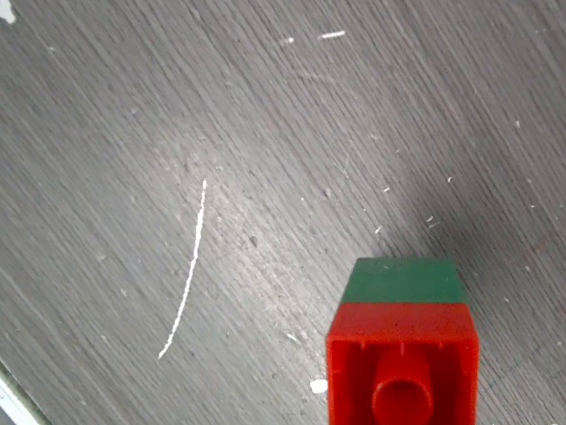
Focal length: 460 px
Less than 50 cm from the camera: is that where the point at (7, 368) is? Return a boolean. true
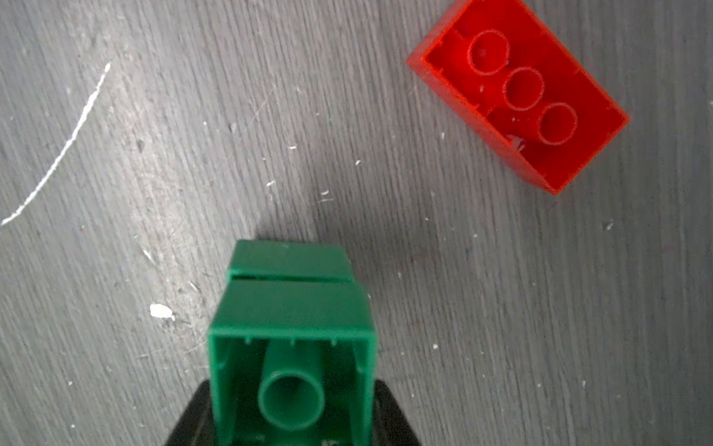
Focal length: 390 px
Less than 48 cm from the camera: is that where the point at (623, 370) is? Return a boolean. true
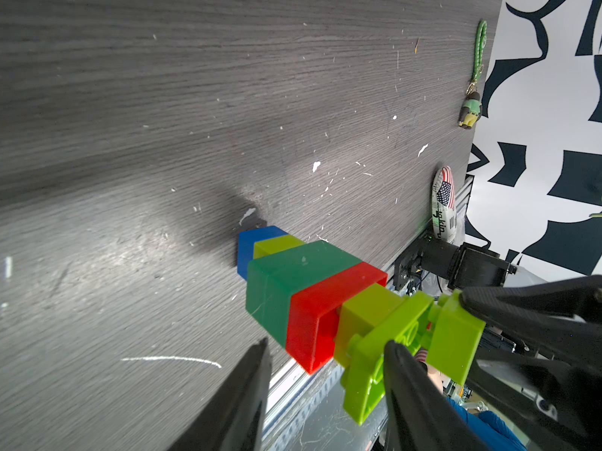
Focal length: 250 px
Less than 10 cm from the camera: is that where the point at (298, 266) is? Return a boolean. false
